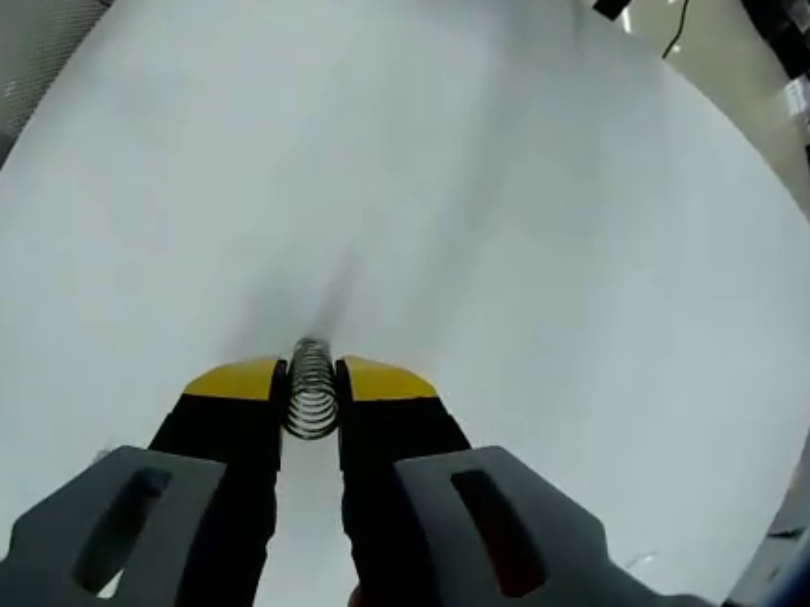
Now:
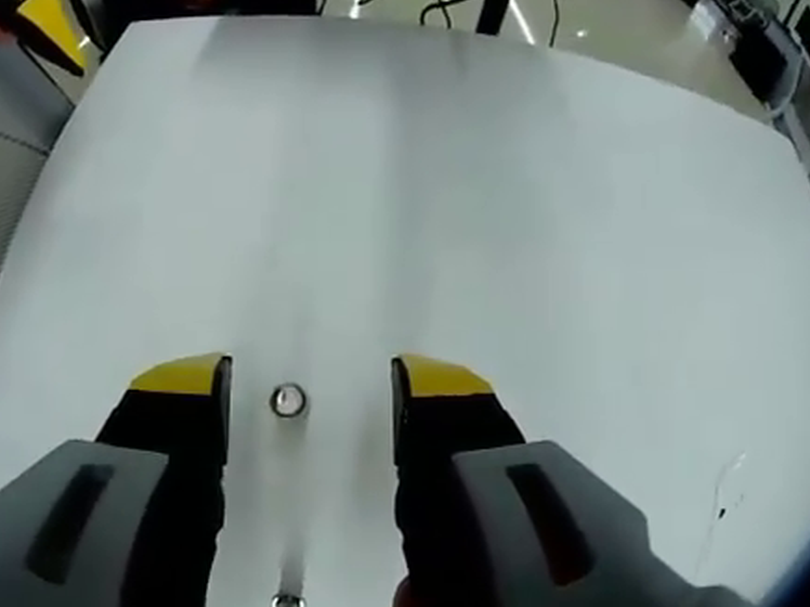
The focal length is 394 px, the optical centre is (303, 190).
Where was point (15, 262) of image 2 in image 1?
[48, 116]
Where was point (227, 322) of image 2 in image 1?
[256, 235]
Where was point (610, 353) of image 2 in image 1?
[609, 399]
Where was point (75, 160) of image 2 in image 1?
[137, 18]
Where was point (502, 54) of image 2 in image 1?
[618, 46]
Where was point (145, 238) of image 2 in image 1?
[193, 120]
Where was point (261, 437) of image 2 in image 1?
hidden
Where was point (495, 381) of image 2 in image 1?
[499, 385]
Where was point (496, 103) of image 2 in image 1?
[600, 93]
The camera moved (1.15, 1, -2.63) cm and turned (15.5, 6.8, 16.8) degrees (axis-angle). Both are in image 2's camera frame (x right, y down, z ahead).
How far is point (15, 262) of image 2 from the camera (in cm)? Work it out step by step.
Match in image 1: (48, 116)
Lens distortion: too large to triangulate
Depth ≈ 22.7 cm
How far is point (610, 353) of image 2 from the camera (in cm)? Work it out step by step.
Match in image 1: (609, 399)
Lens distortion: too large to triangulate
Depth ≈ 18.2 cm
